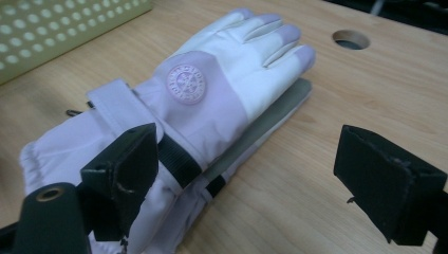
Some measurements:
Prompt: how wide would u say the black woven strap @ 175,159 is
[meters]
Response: Best guess: 0.015 m.

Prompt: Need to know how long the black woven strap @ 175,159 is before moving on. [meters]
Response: Approximately 0.031 m.

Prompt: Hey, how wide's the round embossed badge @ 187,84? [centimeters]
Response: Roughly 2.7 cm.

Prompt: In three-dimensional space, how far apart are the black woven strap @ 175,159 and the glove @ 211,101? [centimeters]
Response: 5.2 cm or so.

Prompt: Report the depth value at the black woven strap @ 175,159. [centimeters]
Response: That's 13.6 cm.

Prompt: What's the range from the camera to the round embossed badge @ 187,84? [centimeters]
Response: Around 16.2 cm.

